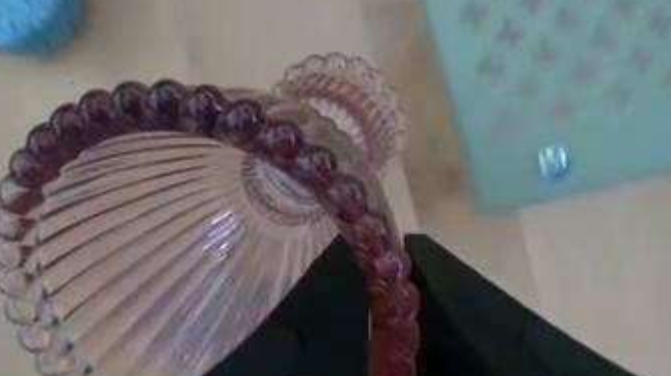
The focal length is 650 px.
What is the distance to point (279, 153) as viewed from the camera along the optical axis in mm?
90

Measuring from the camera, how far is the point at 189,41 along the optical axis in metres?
0.322

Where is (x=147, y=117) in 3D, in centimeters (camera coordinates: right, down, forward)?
(-2.7, -1.0, 9.4)

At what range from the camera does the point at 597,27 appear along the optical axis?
0.995 ft

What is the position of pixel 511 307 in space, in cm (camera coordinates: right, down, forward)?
(2.1, 1.4, 7.8)

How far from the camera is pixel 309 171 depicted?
0.088 meters

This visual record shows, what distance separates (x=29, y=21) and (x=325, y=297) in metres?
0.268

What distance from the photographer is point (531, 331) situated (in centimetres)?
7.2

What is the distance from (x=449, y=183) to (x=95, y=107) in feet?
0.759

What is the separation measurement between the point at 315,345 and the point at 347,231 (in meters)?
0.023

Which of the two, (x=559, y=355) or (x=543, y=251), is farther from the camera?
(x=543, y=251)

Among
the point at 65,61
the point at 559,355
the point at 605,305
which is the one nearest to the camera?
the point at 559,355

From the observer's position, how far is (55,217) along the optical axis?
11.5 cm

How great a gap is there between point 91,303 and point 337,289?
0.062m

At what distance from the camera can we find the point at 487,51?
30.8 centimetres

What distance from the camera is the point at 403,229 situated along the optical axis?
1.020ft

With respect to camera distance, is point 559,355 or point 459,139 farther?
point 459,139
